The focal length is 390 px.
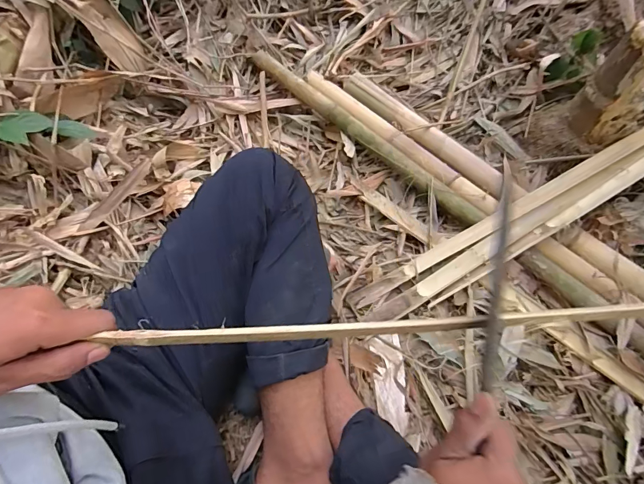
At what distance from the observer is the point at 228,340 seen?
0.938 ft

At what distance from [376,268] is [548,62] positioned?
627 millimetres

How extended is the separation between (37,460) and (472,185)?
72.7 centimetres

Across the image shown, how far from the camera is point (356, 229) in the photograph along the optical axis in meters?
0.751

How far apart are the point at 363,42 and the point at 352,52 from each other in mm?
38

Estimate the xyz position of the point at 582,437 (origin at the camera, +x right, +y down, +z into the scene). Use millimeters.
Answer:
(386, 291, 580)

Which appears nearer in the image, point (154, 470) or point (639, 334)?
point (154, 470)

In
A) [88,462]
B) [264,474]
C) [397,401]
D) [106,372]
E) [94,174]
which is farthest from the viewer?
[94,174]

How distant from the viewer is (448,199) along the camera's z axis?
0.731 m

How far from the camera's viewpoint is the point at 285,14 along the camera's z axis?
0.951 meters

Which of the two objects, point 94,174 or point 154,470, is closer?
point 154,470

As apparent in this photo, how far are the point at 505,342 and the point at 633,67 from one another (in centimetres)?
47.8

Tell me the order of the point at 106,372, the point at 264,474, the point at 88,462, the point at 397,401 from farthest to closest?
the point at 397,401 → the point at 264,474 → the point at 106,372 → the point at 88,462

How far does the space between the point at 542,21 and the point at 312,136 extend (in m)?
0.700

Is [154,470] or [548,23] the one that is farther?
[548,23]

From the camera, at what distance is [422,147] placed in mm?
783

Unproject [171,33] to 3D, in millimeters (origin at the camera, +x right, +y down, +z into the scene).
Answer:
(-354, -487, 903)

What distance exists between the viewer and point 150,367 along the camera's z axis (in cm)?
43.9

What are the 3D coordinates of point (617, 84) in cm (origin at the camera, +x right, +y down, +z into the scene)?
(48.6, -25.8, 64.5)

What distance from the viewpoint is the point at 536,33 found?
3.319 ft

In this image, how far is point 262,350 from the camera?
46.8 cm

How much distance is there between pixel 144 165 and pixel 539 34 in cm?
99.8

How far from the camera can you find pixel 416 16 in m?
1.034
